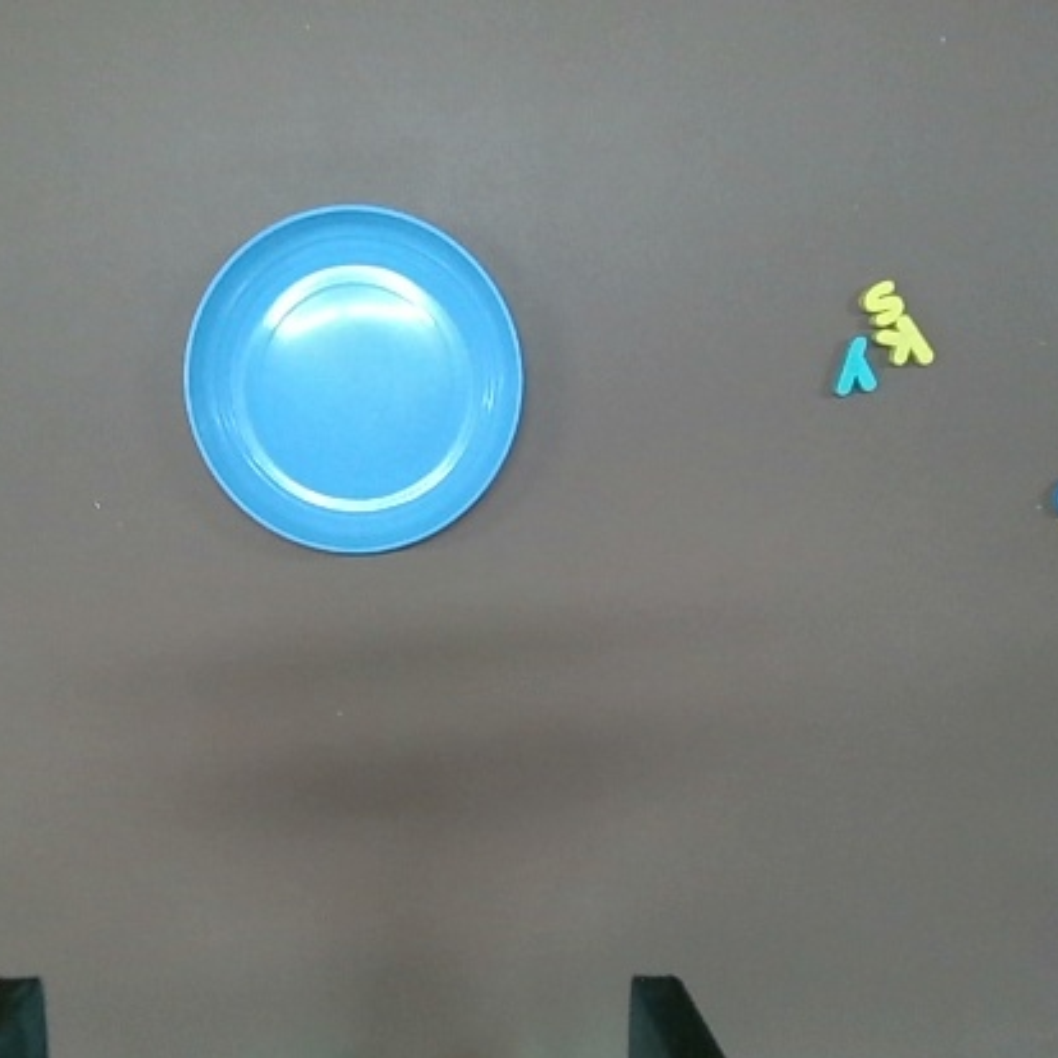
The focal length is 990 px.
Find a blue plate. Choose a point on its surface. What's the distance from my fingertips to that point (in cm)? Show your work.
Where the fingertips would meet: pixel (341, 998), depth: about 16.4 cm
Blue plate: pixel (353, 351), depth: about 58.9 cm
Forward = object depth - fingertip depth = 58.9 - 16.4 = 42.5 cm
Right of the fingertips: about -1.9 cm
Down from the fingertips: about -22.5 cm
Straight-line distance = sqrt(forward^2 + right^2 + down^2) = sqrt(42.5^2 + (-1.9)^2 + (-22.5)^2) = 48.1 cm
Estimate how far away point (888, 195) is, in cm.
56.7
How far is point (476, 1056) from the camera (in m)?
0.710
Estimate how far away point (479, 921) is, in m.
0.683
